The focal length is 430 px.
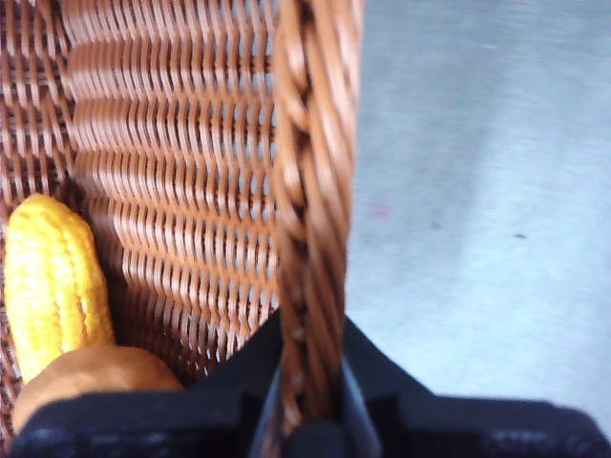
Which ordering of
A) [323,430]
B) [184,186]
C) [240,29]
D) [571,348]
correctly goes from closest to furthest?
[323,430], [240,29], [184,186], [571,348]

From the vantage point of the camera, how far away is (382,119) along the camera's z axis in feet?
0.912

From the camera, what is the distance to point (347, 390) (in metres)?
0.083

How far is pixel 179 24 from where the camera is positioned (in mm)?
176

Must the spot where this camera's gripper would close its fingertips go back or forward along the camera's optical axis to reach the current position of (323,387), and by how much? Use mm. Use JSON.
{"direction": "back", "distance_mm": 39}

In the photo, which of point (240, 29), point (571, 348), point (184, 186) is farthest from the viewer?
point (571, 348)

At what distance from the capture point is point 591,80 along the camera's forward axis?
0.262 m

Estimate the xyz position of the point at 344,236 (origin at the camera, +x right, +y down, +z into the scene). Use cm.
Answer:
(0.6, 0.2, 8.7)

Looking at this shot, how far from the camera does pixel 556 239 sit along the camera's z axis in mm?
284

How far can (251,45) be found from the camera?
16.0cm

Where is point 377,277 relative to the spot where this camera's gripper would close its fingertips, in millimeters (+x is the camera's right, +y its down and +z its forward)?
(45, 9, 166)

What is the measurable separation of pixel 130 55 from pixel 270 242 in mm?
107

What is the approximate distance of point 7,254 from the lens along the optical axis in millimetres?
189

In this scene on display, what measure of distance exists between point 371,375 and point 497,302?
23.9 cm

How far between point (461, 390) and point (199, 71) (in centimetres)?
27.3

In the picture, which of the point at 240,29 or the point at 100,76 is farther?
the point at 100,76

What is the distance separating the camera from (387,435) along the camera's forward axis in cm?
5.7

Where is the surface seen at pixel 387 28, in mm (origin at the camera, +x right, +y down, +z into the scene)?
(46, -123, 267)

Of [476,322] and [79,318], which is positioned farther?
[476,322]

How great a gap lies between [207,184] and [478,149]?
0.598 feet

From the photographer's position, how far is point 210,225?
178 mm

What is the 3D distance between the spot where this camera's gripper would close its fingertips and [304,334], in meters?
0.041

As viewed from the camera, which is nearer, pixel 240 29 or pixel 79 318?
pixel 240 29

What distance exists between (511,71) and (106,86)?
0.229 meters

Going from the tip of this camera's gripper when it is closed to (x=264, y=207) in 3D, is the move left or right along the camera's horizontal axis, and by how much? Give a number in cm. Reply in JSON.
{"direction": "left", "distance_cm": 1.9}

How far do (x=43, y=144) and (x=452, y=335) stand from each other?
0.899ft

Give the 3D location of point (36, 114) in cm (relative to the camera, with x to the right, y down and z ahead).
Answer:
(-13.5, -5.5, 21.0)
